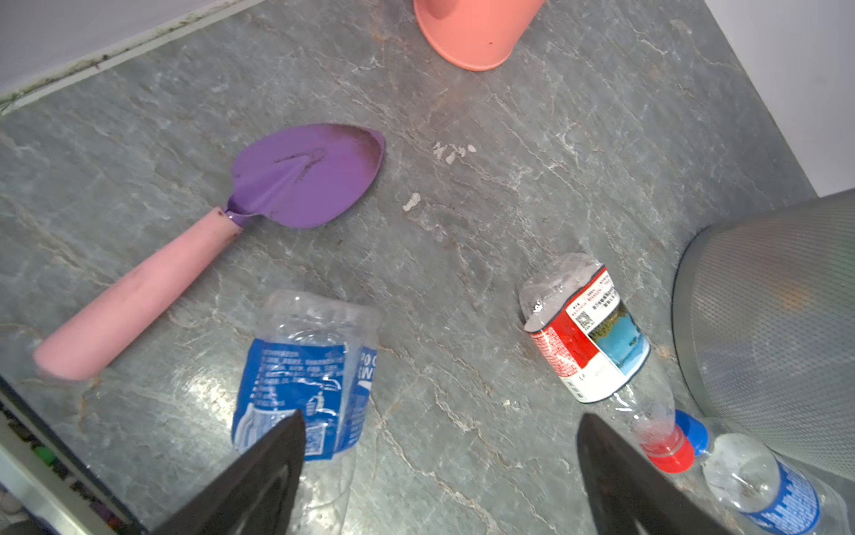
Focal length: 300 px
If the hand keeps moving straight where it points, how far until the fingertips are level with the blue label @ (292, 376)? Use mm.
41 millimetres
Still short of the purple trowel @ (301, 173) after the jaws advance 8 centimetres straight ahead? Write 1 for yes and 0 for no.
1
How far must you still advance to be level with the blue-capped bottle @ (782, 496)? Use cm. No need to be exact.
7 centimetres
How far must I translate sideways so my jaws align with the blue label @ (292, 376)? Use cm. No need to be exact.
Left: 6 centimetres
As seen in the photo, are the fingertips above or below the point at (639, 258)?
Below
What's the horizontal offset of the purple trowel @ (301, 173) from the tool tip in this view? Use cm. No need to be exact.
Left: 8 centimetres
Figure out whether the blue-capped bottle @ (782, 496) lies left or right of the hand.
Right
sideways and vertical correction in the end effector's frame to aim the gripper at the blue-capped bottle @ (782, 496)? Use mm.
Right: 272 millimetres, down: 168 millimetres
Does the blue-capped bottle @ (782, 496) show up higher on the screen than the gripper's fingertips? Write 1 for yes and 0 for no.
0
